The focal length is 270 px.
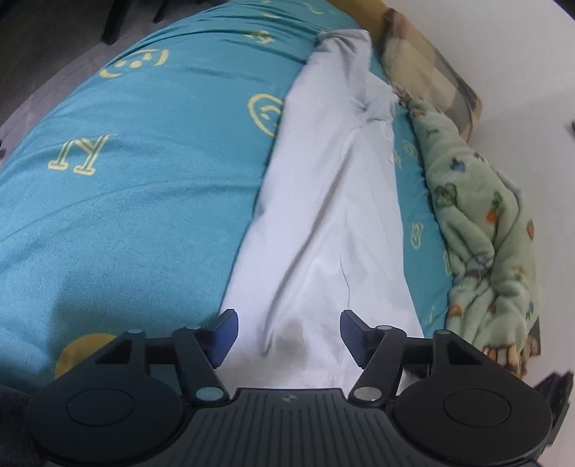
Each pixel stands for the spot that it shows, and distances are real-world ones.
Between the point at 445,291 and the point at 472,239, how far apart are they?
6.21 inches

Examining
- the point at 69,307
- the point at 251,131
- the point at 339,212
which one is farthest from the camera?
the point at 339,212

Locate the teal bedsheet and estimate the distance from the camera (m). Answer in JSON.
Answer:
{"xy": [125, 198], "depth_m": 0.161}

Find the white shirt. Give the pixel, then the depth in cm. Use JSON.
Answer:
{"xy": [324, 216], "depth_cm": 28.9}

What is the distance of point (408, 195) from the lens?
1.806ft

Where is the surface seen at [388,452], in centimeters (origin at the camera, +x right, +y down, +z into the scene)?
(2.0, 4.3, 3.8)

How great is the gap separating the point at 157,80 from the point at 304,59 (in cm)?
27.4

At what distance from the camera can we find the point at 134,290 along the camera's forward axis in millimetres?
151

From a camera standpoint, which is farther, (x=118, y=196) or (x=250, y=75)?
(x=250, y=75)

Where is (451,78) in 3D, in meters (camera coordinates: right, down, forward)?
(0.706, -0.691, 0.869)

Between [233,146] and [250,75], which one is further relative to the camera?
[250,75]

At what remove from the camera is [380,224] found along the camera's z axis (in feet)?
1.18

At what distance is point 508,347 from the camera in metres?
0.39

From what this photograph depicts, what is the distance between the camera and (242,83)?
0.28 meters

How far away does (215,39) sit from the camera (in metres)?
0.28

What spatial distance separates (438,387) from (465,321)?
569 mm

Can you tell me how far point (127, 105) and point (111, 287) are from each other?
15.5 cm

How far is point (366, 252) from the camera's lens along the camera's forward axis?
1.036 ft

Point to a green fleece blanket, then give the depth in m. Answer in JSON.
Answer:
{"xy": [479, 234], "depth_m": 0.570}

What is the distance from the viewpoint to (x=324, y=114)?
1.219 ft
